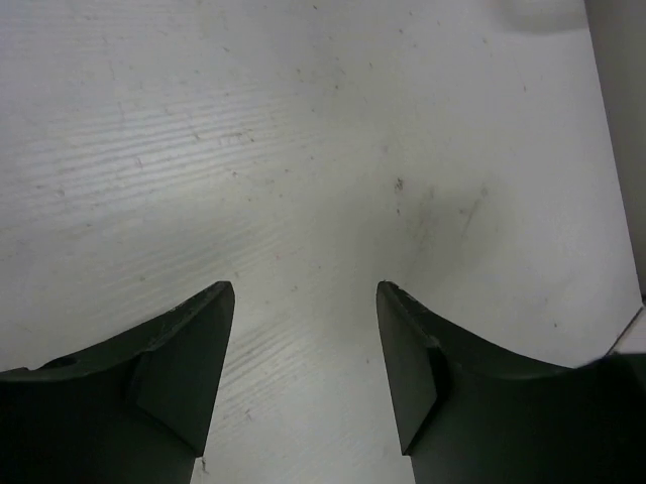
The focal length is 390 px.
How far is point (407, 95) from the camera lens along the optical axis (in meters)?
0.27

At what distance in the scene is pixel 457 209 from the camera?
11.83 inches

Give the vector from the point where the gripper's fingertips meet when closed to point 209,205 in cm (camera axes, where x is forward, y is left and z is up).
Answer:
(4.2, 4.7, 3.7)

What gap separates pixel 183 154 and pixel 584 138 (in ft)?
1.47

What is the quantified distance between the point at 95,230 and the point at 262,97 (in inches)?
4.22

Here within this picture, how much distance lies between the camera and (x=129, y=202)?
171 mm

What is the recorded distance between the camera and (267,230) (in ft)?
0.68

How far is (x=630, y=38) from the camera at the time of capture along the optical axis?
1.531ft

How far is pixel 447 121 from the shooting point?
0.30m

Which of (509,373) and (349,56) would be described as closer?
(509,373)

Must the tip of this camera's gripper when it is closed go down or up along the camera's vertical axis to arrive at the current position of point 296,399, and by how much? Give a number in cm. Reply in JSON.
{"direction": "down", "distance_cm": 6.7}

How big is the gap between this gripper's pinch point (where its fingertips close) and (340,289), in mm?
88

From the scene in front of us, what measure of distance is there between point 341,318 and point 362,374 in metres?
0.04

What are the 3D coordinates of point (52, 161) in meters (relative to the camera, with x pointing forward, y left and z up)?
(0.155, 0.104, 0.034)

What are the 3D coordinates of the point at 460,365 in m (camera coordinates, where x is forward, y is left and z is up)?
(0.070, -0.026, -0.021)

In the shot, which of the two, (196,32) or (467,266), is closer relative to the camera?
(196,32)

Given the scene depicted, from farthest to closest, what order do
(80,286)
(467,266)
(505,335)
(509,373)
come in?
1. (505,335)
2. (467,266)
3. (80,286)
4. (509,373)

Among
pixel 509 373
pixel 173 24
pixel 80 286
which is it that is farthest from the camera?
pixel 173 24

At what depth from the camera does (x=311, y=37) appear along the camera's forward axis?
228mm

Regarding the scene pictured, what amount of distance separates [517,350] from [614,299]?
21.8 cm

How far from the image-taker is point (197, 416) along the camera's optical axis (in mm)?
111

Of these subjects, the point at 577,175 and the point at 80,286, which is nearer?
the point at 80,286

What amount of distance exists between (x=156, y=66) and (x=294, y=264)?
0.385 feet

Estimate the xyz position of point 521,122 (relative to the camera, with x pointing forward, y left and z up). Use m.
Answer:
(0.359, -0.189, 0.115)

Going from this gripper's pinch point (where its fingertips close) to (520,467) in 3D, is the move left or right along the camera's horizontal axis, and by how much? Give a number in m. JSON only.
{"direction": "right", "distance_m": 0.033}

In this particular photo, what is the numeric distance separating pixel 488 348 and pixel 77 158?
165 mm

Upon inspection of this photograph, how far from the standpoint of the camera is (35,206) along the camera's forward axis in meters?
0.15
